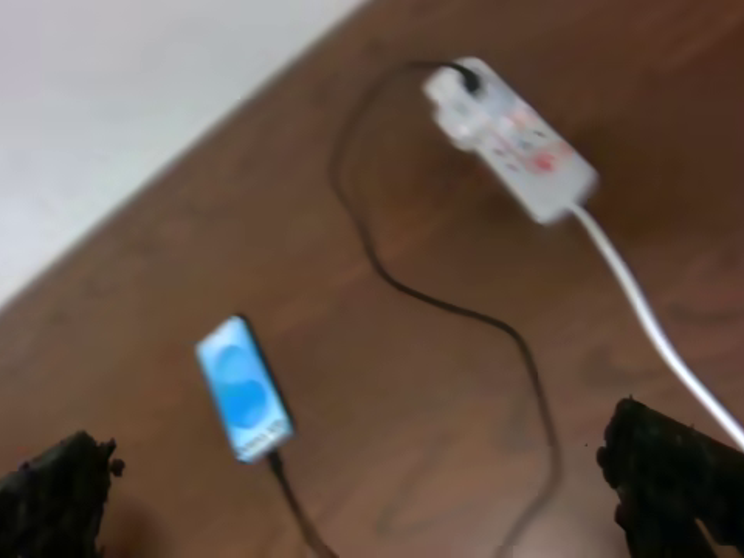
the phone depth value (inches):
21.5
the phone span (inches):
6.2
